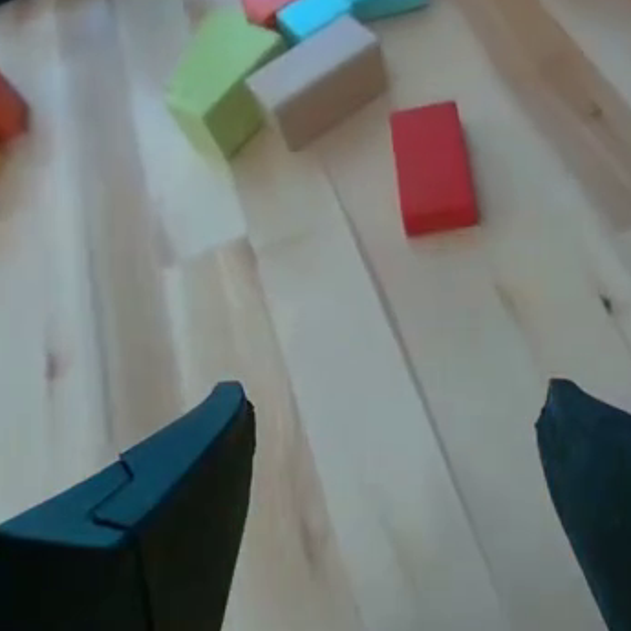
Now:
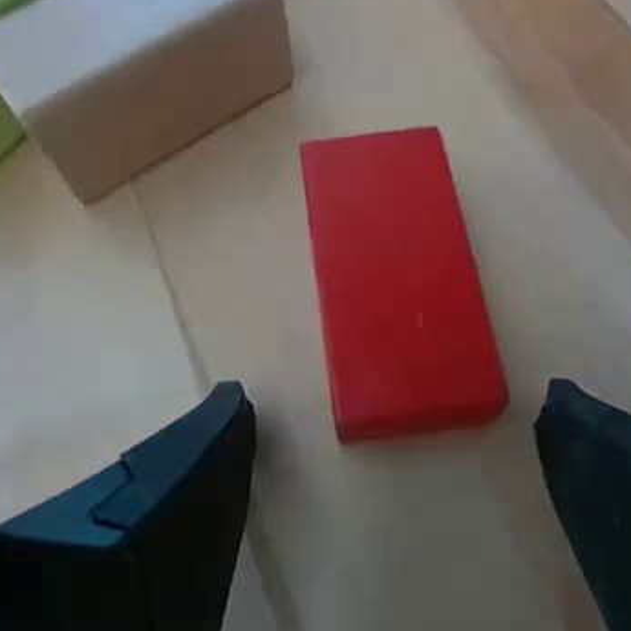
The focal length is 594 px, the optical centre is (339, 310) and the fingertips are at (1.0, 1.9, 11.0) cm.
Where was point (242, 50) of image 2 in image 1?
[364, 74]
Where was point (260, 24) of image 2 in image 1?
[372, 62]
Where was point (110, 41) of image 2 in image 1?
[307, 74]
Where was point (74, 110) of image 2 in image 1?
[292, 106]
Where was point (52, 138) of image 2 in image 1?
[283, 119]
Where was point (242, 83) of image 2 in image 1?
[363, 90]
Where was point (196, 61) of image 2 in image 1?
[343, 81]
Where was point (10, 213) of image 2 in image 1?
[257, 159]
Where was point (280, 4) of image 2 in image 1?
[380, 51]
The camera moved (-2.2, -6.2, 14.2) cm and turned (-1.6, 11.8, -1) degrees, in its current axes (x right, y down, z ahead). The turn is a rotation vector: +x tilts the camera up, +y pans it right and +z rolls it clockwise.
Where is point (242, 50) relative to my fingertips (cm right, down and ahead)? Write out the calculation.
Same point in image 1: (364, 74)
Lens distortion: small
With the camera's turn undone = (364, 74) rotated by (1.6, -11.8, 1) degrees = (245, 51)
Parallax in x = 245 - 242 = 3 px, too small to triangulate
Estimated depth ~ 13.2 cm
Right of the camera = (x - centre x) * depth / focal length = (242 - 339) * 13.2 / 594 = -2.2 cm
Down from the camera = (y - centre y) * depth / focal length = (50 - 310) * 13.2 / 594 = -5.8 cm
Offset = (right, down, depth) - fingertips = (-2.2, -5.8, 13.2) - (1.0, 1.9, 11.0) = (-3.2, -7.7, 2.2) cm
Between the fingers? no
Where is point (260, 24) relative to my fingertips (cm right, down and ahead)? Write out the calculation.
Same point in image 1: (372, 62)
Lens distortion: small, but the point shifts too little to triangulate reliably
Estimated depth ~ 13.0 cm
Right of the camera = (x - centre x) * depth / focal length = (260 - 339) * 13.0 / 594 = -1.7 cm
Down from the camera = (y - centre y) * depth / focal length = (24 - 310) * 13.0 / 594 = -6.3 cm
Offset = (right, down, depth) - fingertips = (-1.7, -6.3, 13.0) - (1.0, 1.9, 11.0) = (-2.7, -8.2, 2.0) cm
Between the fingers? no
